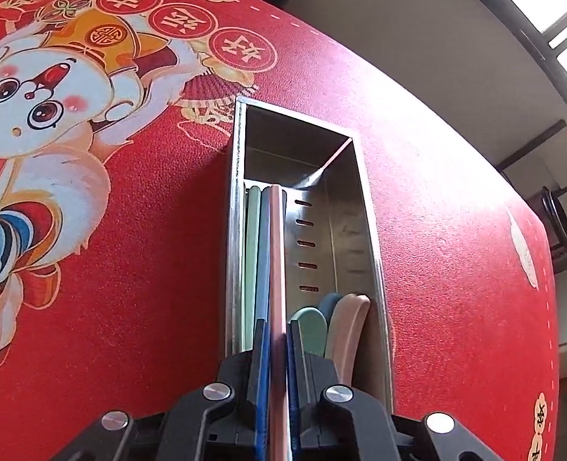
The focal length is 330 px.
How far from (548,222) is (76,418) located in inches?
51.93

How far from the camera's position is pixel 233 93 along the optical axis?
0.260 metres

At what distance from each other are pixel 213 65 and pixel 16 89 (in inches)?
6.75

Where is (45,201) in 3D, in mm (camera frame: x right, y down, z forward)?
(-139, -19, 157)

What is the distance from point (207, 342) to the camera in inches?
6.66

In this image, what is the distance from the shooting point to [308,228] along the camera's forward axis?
0.764 feet

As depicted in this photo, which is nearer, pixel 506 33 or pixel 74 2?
pixel 74 2

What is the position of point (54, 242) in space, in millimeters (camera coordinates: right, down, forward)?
(-126, 6, 151)

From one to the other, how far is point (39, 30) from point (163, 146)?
0.191m

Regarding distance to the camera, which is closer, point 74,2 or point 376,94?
point 74,2

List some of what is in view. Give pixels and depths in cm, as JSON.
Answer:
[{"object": "long steel utensil tray", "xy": [232, 229], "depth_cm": 15.9}, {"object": "thin pink plastic chopstick", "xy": [277, 263], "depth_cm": 14.3}, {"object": "red printed tablecloth", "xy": [117, 235], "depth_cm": 17.1}]

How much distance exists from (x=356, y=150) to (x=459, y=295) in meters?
0.175

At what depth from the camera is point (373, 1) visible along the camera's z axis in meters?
0.861

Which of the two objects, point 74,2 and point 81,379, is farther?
point 74,2

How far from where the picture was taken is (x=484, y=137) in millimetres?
1129

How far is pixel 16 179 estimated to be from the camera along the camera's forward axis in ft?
0.498

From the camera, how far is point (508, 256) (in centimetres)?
36.9

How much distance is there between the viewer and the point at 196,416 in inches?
2.50
